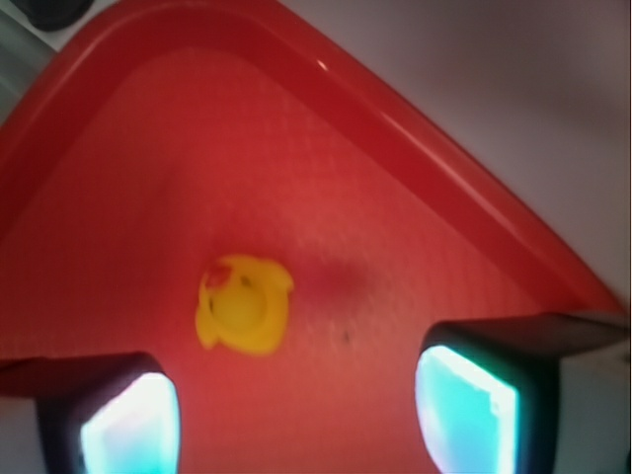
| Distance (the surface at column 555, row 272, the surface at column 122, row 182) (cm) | 18 |
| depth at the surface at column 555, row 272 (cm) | 13 |
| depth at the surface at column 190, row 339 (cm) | 13 |
